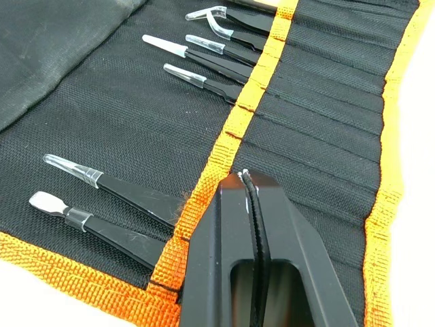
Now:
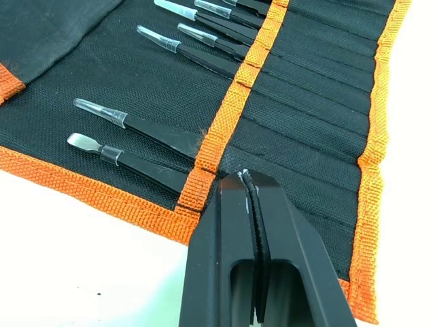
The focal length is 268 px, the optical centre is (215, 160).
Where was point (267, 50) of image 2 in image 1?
[262, 89]
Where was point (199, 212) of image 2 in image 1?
[176, 292]
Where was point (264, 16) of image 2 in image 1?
[260, 50]
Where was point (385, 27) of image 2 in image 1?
[392, 62]
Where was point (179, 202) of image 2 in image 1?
[152, 279]
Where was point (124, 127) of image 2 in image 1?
[97, 186]
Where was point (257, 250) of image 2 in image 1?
on the gripper
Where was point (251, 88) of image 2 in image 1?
[241, 139]
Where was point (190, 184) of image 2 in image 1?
[167, 257]
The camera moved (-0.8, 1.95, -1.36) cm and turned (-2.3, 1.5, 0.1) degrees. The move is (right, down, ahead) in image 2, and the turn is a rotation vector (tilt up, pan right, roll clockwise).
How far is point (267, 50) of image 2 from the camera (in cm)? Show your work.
Match in image 1: (262, 89)
Lens distortion: small
With the camera's turn undone = (262, 89) rotated by (2.3, -1.5, -0.1) degrees = (255, 78)
Shift in y = 78 - 50 = 28 px
Pixels from centre = 78 - 160 = -82 px
Depth = (focal length * move down - pixels from centre * move ahead) / shift = (268 * 1.95 - (-82) * (-1.36)) / 28 = (522.6 - 111.52) / 28 = 411.08 / 28 = 14.7 cm
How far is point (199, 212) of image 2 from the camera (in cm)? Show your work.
Match in image 1: (176, 292)
Lens distortion: small
With the camera's turn undone = (176, 292) rotated by (2.3, -1.5, -0.1) degrees = (170, 279)
Shift in y = 279 - 212 = 67 px
Pixels from centre = 279 - 160 = 119 px
Depth = (focal length * move down - pixels from centre * move ahead) / shift = (268 * 1.95 - 119 * (-1.36)) / 67 = (522.6 - (-161.84)) / 67 = 684.44 / 67 = 10.2 cm
